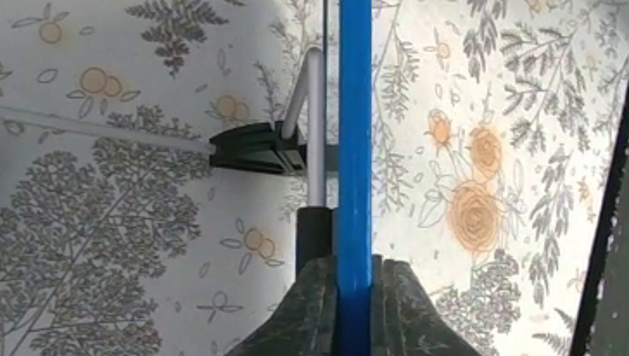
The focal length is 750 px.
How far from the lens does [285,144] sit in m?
0.339

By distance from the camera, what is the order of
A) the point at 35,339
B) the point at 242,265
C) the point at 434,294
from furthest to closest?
the point at 434,294, the point at 242,265, the point at 35,339

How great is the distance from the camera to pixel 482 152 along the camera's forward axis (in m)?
0.435

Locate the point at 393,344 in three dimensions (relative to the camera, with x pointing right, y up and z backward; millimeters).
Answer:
(10, -21, -94)

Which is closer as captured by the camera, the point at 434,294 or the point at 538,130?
the point at 434,294

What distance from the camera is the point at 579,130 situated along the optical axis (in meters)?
0.494

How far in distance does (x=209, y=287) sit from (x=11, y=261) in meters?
0.080

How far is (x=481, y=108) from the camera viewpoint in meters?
0.440

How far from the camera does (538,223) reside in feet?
1.496

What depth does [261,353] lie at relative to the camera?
0.092 meters

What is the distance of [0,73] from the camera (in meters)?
0.288

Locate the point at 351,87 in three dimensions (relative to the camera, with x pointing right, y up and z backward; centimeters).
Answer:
(0.6, 1.5, -12.2)

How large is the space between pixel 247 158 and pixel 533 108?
224 mm

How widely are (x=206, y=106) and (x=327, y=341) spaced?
0.818 feet

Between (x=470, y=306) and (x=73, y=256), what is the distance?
219 mm

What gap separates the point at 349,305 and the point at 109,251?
0.675 feet

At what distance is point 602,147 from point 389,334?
0.455 m

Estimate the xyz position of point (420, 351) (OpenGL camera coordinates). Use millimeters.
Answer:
(13, -22, -92)

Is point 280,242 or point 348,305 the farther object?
point 280,242

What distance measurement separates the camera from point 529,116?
1.531 feet

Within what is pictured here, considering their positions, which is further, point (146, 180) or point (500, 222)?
point (500, 222)

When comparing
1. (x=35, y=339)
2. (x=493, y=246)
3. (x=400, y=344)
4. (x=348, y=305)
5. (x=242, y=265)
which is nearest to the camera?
(x=400, y=344)

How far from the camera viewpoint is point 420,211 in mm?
400
